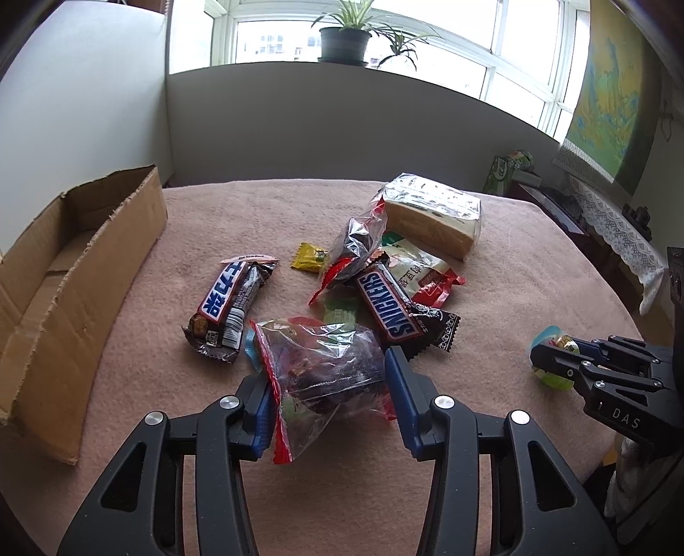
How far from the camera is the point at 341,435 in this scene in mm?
118

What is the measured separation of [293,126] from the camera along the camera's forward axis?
25.12 inches

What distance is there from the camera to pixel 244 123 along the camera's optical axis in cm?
60.1

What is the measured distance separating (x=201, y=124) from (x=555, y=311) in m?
0.853

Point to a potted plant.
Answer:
(344,38)

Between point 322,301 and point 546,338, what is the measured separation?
0.168m

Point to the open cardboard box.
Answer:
(64, 273)

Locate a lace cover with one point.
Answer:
(606, 223)

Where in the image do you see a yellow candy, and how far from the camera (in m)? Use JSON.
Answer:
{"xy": [308, 256], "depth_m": 0.211}

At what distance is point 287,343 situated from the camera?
10.7 centimetres

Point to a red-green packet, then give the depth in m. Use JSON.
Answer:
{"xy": [423, 269], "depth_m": 0.200}

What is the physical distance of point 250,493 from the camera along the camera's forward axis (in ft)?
0.294

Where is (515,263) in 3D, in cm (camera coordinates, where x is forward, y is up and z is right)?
(25.5, 2.4, 20.9)

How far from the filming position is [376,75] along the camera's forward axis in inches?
22.05

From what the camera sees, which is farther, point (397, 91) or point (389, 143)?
point (389, 143)

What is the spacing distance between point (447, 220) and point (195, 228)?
0.813 feet

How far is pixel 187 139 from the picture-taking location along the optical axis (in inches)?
23.15

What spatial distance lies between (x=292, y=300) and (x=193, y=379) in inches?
3.42

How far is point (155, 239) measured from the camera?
20.7 centimetres

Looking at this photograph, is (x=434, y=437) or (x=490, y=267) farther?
(x=490, y=267)

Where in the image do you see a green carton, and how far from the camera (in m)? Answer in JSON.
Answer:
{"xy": [508, 167], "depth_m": 0.730}

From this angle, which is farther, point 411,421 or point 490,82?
point 490,82

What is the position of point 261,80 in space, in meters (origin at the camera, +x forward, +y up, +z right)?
(0.523, 0.541, -0.199)
